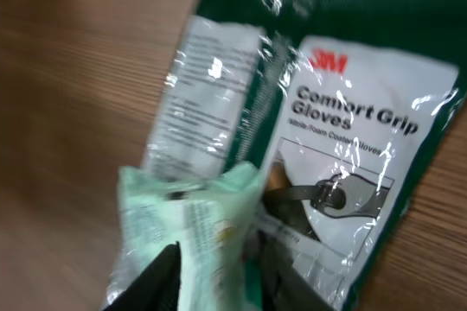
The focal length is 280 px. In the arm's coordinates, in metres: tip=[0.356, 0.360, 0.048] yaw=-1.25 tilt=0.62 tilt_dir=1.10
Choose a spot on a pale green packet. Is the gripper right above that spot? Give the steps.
Pale green packet: pixel (195, 212)
Going straight down, the gripper lands at: (250, 235)
Offset right in the picture ≈ -0.020 m
Offset up in the picture ≈ 0.011 m
Picture right, in the arm's axes = (cos(yaw), sin(yaw)) = (cos(-1.25), sin(-1.25)) = (0.315, -0.949)
Picture up, in the arm's axes = (-sin(yaw), cos(yaw)) = (0.949, 0.315)
Move = offset right × picture right + offset up × picture up = -0.020 × (0.315, -0.949) + 0.011 × (0.949, 0.315) = (0.004, 0.022) m
Goal = tip + move = (0.356, 0.360) + (0.004, 0.022) = (0.360, 0.382) m
Length of the move = √(0.004² + 0.022²) = 0.022 m
Lined up (within 0.02 m)? 0.022 ≥ 0.02, so no
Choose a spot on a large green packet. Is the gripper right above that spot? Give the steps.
Large green packet: pixel (320, 85)
Going straight down, the gripper lands at: (250, 235)
Offset right in the picture ≈ 0.025 m
Offset up in the picture ≈ 0.065 m
Picture right, in the arm's axes = (cos(yaw), sin(yaw)) = (cos(-1.25), sin(-1.25)) = (0.315, -0.949)
Picture up, in the arm's axes = (-sin(yaw), cos(yaw)) = (0.949, 0.315)
Move = offset right × picture right + offset up × picture up = 0.025 × (0.315, -0.949) + 0.065 × (0.949, 0.315) = (0.070, -0.003) m
Goal = tip + move = (0.356, 0.360) + (0.070, -0.003) = (0.426, 0.357) m
Length of the move = √(0.070² + (-0.003)²) = 0.070 m
Lined up (within 0.02 m)? 0.070 ≥ 0.02, so no
